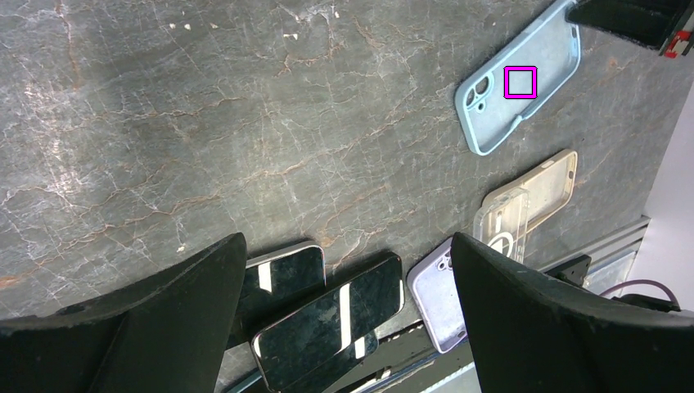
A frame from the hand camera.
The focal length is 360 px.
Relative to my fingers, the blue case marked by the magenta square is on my right.
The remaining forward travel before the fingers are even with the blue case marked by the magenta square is 8.5 inches.
